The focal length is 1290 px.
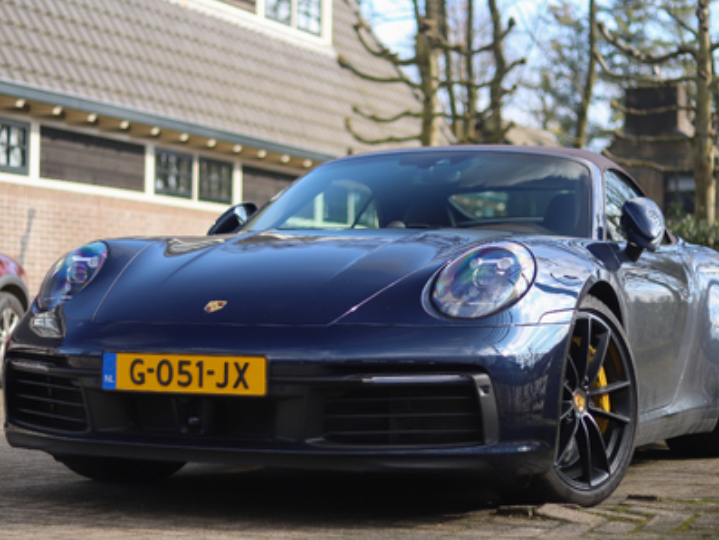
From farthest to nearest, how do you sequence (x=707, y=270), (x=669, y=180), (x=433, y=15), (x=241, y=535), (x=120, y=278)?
(x=669, y=180) > (x=433, y=15) > (x=707, y=270) > (x=120, y=278) > (x=241, y=535)

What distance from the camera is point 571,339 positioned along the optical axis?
4.43 metres

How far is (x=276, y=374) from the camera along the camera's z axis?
4.05 meters

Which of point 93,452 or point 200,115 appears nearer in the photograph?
point 93,452

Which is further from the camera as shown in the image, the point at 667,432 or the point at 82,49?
the point at 82,49

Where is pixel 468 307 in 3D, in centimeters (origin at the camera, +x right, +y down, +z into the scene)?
(35, 12, 417)

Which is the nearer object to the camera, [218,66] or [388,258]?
[388,258]

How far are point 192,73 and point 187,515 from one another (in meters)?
14.6

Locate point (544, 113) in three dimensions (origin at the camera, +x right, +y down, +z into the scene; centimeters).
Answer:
(630, -535, 4404)

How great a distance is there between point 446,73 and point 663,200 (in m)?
12.8

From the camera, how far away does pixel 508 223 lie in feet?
17.1

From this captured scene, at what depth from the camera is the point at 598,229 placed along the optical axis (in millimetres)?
5221

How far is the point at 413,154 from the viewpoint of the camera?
19.0 feet

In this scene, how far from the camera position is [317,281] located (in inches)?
171

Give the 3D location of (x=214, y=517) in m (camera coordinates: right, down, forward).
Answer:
(-0.48, 0.82, 4.32)

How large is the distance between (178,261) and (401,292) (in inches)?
38.1

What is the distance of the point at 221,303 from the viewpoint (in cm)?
431

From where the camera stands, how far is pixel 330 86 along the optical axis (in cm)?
2184

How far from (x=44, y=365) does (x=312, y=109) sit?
16.6 m

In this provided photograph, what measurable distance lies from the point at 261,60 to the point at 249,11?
1.20 metres

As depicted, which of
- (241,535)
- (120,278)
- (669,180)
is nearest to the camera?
(241,535)

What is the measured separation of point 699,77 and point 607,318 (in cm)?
1178

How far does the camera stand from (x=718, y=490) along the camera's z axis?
5.19 meters
